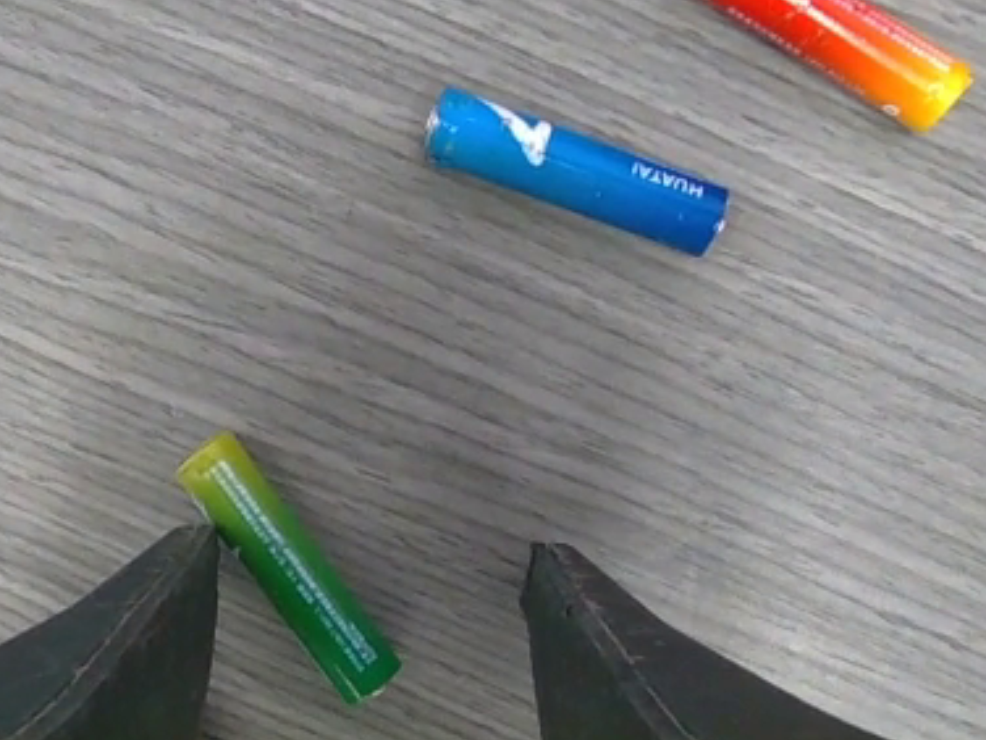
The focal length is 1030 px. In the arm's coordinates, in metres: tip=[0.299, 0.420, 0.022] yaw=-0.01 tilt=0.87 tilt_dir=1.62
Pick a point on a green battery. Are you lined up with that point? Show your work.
Green battery: pixel (221, 478)
Spot straight below the gripper: (369, 561)
Offset right in the image: about -0.021 m
Offset up in the image: about 0.012 m
Image right, in the arm's axes = (cos(yaw), sin(yaw)) = (cos(-0.01), sin(-0.01)) = (1.000, -0.010)
Image up, in the arm's axes = (-sin(yaw), cos(yaw)) = (0.010, 1.000)
Move = offset right * image right + offset up * image up = -0.021 * (1.000, -0.010) + 0.012 * (0.010, 1.000) = (-0.021, 0.012) m
New position = tip + move = (0.299, 0.420) + (-0.021, 0.012) = (0.278, 0.432) m
Distance to move = sqrt((-0.021)^2 + 0.012^2) = 0.024 m
Lined up (within 0.02 m)? 0.024 >= 0.02, so no
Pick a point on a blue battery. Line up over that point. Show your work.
Blue battery: pixel (536, 158)
Spot straight below the gripper: (369, 561)
Offset right in the image: about 0.023 m
Offset up in the image: about 0.056 m
Image right, in the arm's axes = (cos(yaw), sin(yaw)) = (cos(-0.01), sin(-0.01)) = (1.000, -0.010)
Image up, in the arm's axes = (-sin(yaw), cos(yaw)) = (0.010, 1.000)
Move = offset right * image right + offset up * image up = 0.023 * (1.000, -0.010) + 0.056 * (0.010, 1.000) = (0.024, 0.056) m
New position = tip + move = (0.299, 0.420) + (0.024, 0.056) = (0.323, 0.476) m
Distance to move = sqrt(0.024^2 + 0.056^2) = 0.061 m
Lined up to begin with (within 0.02 m)? 0.061 >= 0.02, so no
